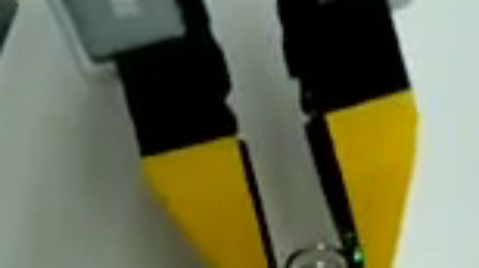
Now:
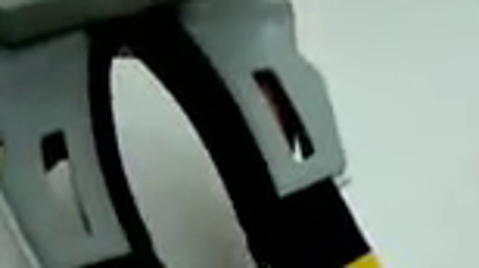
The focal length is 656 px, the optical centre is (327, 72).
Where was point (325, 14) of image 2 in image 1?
out of view
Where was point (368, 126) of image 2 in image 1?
out of view
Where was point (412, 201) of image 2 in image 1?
[473, 35]
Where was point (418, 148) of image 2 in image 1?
out of view
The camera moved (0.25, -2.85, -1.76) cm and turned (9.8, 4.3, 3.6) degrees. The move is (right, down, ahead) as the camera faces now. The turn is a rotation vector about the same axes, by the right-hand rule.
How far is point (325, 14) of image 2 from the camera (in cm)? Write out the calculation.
Match in image 1: out of view, so can't triangulate
Depth ≈ 39.2 cm
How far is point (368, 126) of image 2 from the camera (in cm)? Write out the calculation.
Match in image 1: out of view, so can't triangulate
Depth ≈ 31.2 cm
